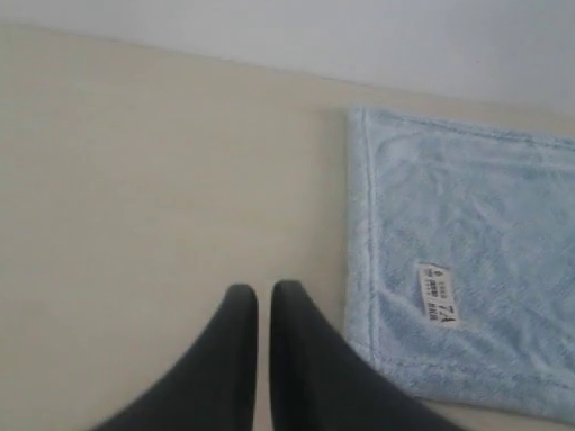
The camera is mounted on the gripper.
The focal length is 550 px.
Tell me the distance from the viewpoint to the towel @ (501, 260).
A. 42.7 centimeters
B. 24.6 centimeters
A.

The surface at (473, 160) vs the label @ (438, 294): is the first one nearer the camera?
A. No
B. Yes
A.

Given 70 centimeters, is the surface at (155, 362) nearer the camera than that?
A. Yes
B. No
A.

